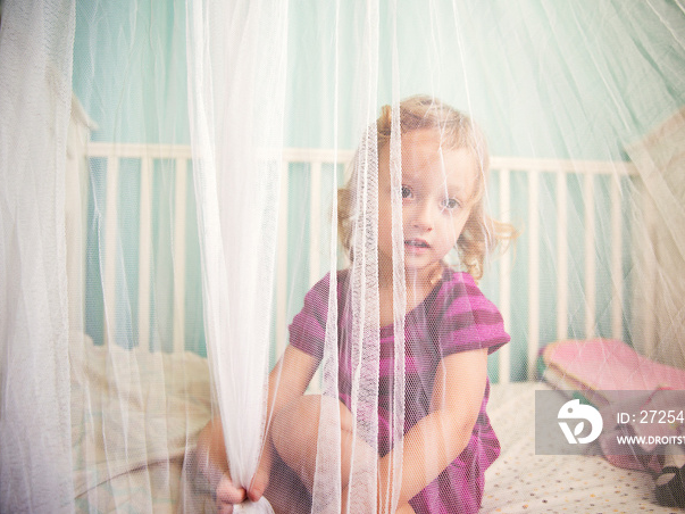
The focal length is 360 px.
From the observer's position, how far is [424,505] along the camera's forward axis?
479 millimetres

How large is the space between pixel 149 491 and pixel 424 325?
0.43m

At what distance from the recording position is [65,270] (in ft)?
1.68

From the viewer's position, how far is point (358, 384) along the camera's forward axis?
0.48 metres

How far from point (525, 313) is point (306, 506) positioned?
404 millimetres

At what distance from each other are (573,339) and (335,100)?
473 millimetres

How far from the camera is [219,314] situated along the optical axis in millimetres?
478

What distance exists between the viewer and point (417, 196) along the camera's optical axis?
1.66 ft

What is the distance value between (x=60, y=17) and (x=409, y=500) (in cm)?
83

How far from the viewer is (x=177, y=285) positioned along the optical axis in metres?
0.55

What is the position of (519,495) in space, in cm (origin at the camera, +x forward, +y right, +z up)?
(51, 25, -34)

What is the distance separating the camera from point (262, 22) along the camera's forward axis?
493 mm

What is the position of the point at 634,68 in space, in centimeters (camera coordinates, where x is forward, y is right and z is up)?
(52, 43, 28)

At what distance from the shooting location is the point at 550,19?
1.73 ft

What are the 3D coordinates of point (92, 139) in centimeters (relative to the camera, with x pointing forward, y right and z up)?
(54, -36, 17)

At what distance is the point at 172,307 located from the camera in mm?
548

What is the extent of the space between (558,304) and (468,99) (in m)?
0.32

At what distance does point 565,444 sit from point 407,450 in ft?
0.80
